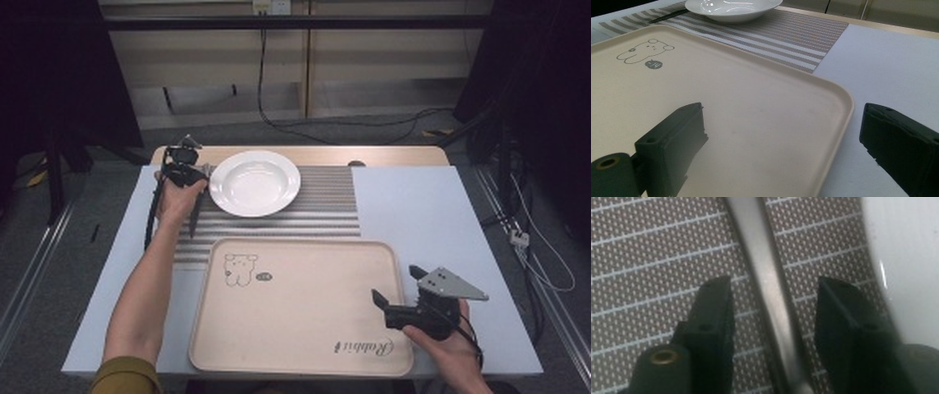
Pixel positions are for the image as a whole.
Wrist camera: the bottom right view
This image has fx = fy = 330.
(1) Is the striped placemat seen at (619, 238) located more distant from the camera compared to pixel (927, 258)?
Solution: yes
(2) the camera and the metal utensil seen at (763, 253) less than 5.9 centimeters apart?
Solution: no
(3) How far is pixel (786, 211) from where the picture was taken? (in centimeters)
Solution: 12.1
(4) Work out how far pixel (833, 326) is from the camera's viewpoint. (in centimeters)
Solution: 8.3
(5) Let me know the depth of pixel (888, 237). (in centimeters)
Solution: 8.7
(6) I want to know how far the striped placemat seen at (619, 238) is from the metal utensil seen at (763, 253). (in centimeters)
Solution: 5.4
